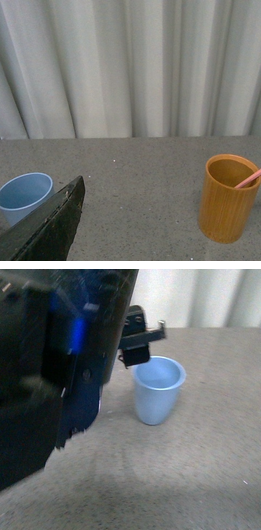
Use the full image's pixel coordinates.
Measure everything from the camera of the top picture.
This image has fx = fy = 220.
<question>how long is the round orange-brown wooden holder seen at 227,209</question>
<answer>149 millimetres</answer>
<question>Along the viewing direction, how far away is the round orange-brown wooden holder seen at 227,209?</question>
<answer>325 millimetres</answer>
